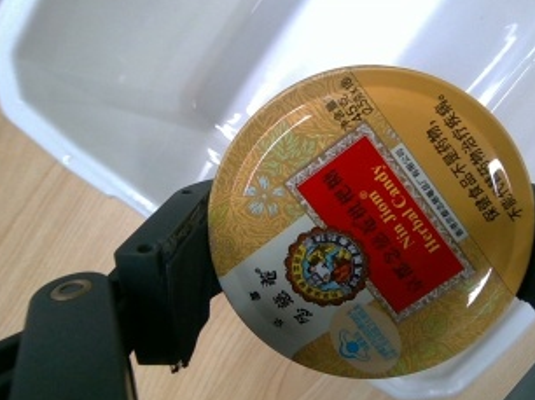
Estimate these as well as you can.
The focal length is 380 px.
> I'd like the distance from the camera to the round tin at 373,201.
Approximately 69 mm.
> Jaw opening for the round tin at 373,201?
I'd estimate 61 mm.
